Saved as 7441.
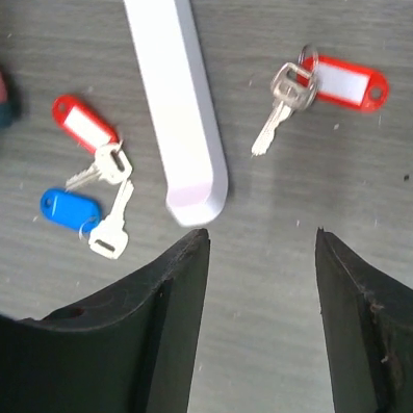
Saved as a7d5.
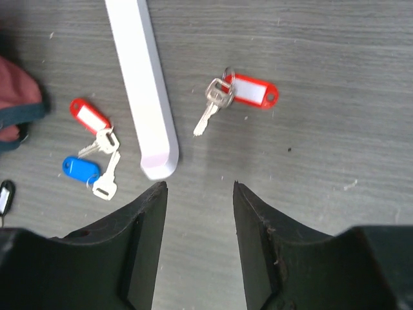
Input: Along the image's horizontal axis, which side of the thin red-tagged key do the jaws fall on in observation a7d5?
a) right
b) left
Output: a)
